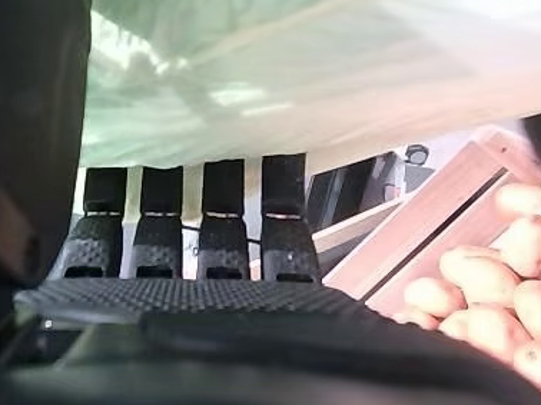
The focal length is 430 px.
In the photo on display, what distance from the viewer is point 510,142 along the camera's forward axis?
642mm

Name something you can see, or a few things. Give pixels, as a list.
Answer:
- leaves [374,9]

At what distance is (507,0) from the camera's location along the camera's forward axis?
10.7 cm

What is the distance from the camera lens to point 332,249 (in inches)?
29.25

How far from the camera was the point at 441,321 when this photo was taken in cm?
65.2
